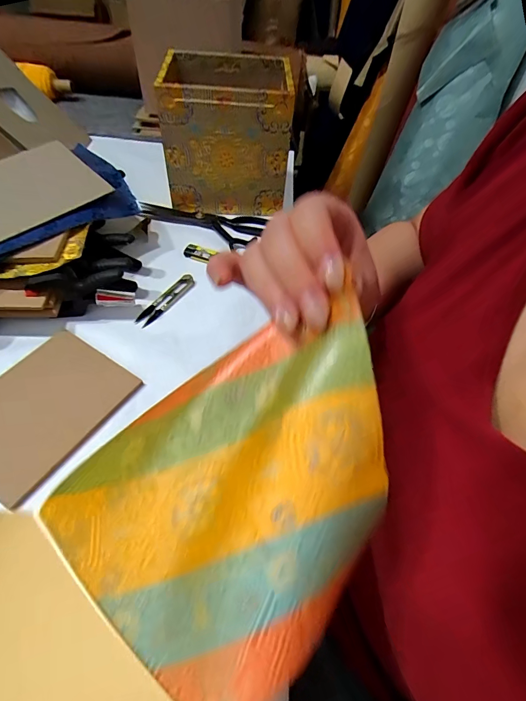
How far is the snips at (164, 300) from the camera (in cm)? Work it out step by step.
Endpoints: (136, 324), (191, 275)
Physical size ≈ 9.7 cm
Size in the image = √((191 - 136)² + (324 - 275)²) = 74 px
Focal length ≈ 370 px
Distance from the camera = focal length · physical size / size in the image = 370 · 9.7 / 74 = 48.5 cm
